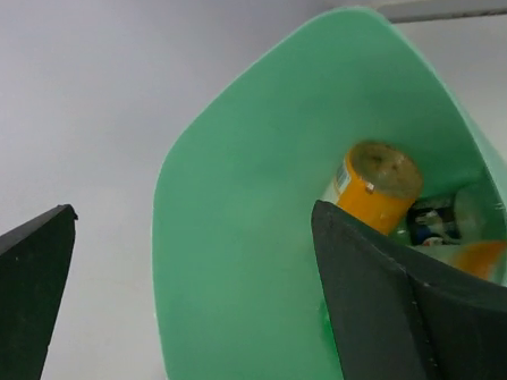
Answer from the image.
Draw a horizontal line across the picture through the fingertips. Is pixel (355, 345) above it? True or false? False.
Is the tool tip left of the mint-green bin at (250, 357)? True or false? True.
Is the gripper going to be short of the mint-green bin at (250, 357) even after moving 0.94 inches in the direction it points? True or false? False.
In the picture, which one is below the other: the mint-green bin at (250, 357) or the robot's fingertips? The mint-green bin at (250, 357).
